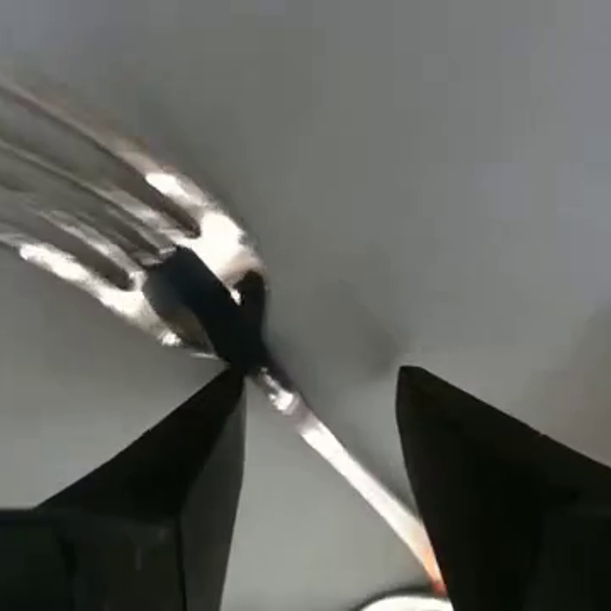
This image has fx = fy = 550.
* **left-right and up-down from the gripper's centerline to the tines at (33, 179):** Left: 5 cm / up: 4 cm
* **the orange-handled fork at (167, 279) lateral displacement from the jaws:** Left: 3 cm
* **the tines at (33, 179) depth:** 8 cm
